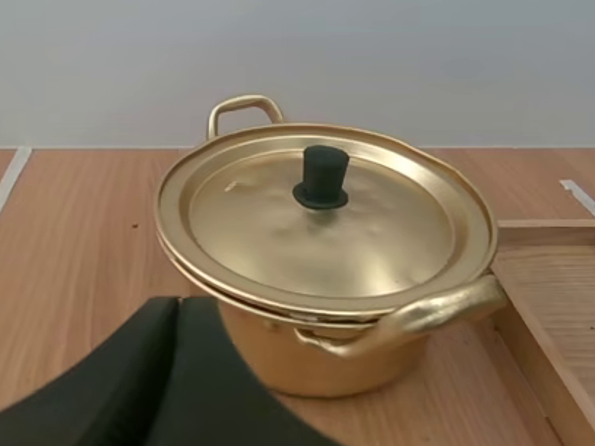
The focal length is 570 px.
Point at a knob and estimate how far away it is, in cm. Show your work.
Position in the image: (320, 176)
Opposite edges: (319, 210), (322, 145)
Span in the image = sqrt((322 - 319)^2 + (210 - 145)^2) = 65 px
Real span ≈ 3.2 cm
Distance from the camera = focal length * real span / span in the image = 570 * 3.2 / 65 = 28.1 cm
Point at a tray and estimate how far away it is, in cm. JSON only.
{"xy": [584, 326], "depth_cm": 30.7}
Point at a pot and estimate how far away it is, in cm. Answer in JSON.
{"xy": [328, 350], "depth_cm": 23.0}
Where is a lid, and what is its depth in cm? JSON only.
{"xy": [350, 233], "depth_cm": 26.6}
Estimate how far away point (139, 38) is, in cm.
44.4
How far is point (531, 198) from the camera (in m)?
0.439
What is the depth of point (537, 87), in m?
0.481
